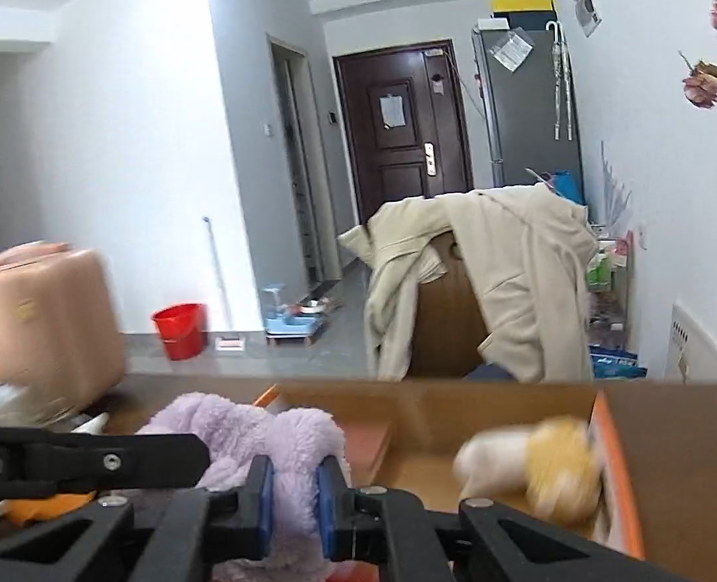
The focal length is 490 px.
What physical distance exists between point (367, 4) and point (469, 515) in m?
4.816

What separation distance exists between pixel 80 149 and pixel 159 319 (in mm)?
1385

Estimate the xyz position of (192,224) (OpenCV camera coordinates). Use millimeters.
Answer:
(-1005, -426, 2879)

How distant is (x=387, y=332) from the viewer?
43.87 inches

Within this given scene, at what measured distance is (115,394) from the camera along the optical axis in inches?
27.01

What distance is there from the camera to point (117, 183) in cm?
293.9

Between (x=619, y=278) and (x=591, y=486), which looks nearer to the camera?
(x=591, y=486)

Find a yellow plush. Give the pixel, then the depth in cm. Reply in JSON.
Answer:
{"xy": [550, 473], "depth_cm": 33.5}

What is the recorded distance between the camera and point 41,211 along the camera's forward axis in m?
3.194

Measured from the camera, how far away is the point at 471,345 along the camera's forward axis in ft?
3.562

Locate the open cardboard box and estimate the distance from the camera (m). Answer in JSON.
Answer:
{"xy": [615, 470], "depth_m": 0.292}

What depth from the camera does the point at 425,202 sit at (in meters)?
1.113

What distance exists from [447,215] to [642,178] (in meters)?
0.944

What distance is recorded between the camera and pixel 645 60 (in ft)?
4.015

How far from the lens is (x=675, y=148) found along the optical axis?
3.742 feet

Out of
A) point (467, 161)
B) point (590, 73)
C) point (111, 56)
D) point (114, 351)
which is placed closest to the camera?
point (114, 351)

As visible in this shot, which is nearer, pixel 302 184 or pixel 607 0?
pixel 607 0

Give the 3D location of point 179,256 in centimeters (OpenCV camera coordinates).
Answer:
(-113.0, -23.6, 297.7)

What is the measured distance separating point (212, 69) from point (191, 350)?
5.677 feet
